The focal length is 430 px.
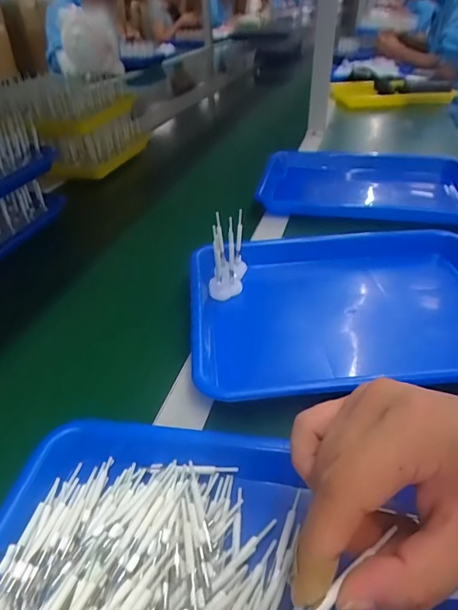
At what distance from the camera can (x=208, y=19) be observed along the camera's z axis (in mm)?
1947

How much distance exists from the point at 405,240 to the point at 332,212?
131mm

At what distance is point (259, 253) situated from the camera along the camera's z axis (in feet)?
1.725

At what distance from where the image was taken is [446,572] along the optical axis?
17.0cm

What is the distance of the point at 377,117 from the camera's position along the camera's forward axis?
1221 mm

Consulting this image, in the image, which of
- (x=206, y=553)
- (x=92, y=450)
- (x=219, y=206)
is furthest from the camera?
(x=219, y=206)

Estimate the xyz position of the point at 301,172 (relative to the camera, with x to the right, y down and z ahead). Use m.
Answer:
(0.135, -0.246, 0.809)

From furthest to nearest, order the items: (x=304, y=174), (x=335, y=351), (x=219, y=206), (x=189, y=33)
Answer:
(x=189, y=33) > (x=219, y=206) > (x=304, y=174) > (x=335, y=351)

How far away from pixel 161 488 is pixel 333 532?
137 millimetres

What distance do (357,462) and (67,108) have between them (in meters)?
0.768

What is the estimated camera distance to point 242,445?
298mm

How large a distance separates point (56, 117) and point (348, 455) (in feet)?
2.512

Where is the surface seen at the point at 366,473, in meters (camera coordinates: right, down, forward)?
(0.055, 0.066, 0.172)

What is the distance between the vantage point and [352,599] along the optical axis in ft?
0.544

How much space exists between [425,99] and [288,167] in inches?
28.92

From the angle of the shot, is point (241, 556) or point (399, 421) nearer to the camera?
point (399, 421)

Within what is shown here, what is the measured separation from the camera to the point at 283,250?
0.533 metres

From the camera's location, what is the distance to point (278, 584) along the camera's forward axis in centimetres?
24.1

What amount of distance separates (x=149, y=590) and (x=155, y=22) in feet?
9.228

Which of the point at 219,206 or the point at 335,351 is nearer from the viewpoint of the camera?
the point at 335,351

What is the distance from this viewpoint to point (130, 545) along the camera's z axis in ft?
0.777

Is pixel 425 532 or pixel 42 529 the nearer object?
pixel 425 532

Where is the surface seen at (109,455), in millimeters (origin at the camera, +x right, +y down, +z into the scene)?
(-86, 108, 313)
